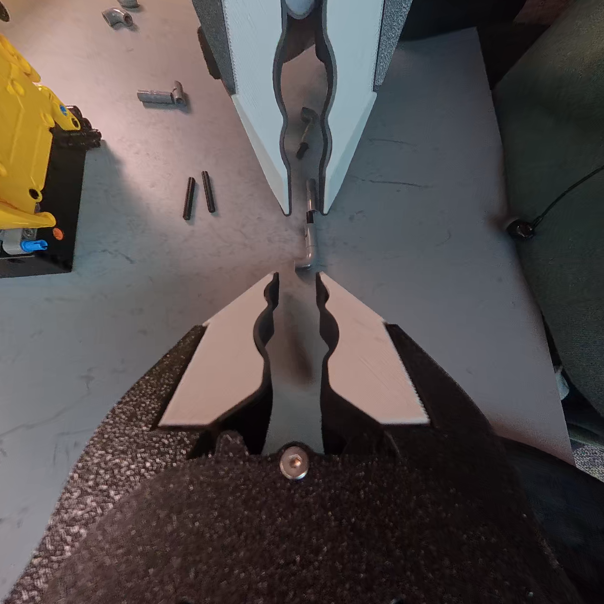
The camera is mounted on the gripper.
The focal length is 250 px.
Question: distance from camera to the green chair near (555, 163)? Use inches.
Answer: 6.1in

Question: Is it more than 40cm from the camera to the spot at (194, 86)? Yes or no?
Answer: No

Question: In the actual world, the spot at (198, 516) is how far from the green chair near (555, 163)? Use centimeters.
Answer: 23.9cm

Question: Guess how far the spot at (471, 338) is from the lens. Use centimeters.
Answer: 15.9cm

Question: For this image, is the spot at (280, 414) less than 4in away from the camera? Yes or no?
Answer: No

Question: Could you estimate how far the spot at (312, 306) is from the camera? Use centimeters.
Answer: 16.0cm

